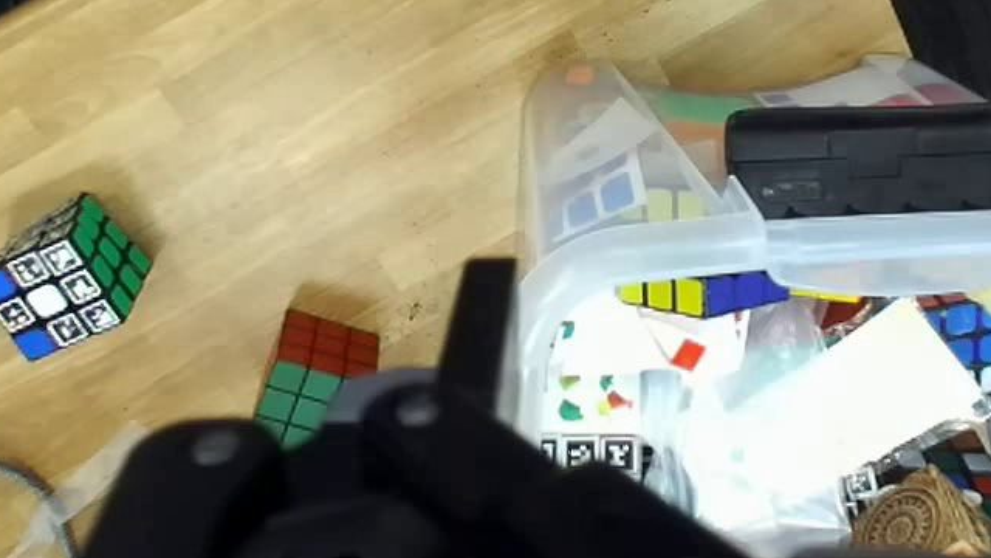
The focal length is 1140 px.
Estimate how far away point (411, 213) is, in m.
0.646
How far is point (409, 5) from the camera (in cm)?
60.3
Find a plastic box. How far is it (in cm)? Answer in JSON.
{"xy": [620, 138], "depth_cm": 50.4}
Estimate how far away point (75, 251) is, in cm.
55.9
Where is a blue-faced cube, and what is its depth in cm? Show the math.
Location: (62, 278)
Edge pixels: (30, 228), (103, 330)
Size in pixels = √((103 − 30)² + (330 − 228)²) = 125 px
True size ≈ 6.2 cm
Depth = focal length × true size / size in pixels = 1140 × 6.2 / 125 = 56.5 cm
